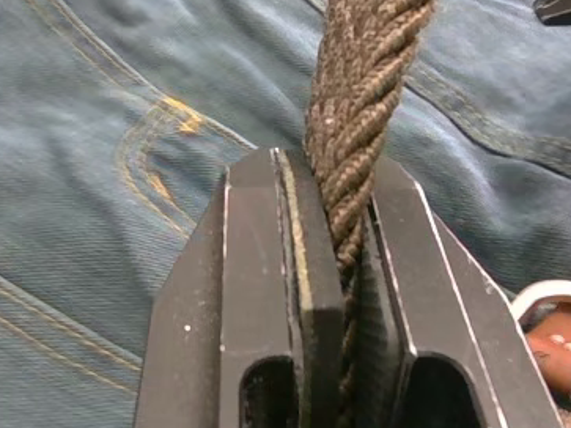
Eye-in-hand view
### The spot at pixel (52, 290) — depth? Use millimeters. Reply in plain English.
The distance from the camera to the spot at pixel (52, 290) is 168 millimeters.

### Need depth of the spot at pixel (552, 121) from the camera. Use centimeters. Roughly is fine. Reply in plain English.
The camera is separated from the spot at pixel (552, 121) by 22 centimeters.

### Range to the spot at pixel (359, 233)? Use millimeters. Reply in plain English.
Seen from the camera, the spot at pixel (359, 233) lies at a depth of 71 millimeters.

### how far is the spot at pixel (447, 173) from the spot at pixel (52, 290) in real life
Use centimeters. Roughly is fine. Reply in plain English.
From the spot at pixel (52, 290) to the spot at pixel (447, 173) it is 12 centimeters.

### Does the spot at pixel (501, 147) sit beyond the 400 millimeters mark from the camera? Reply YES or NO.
NO

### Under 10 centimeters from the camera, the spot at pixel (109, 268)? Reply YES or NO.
NO

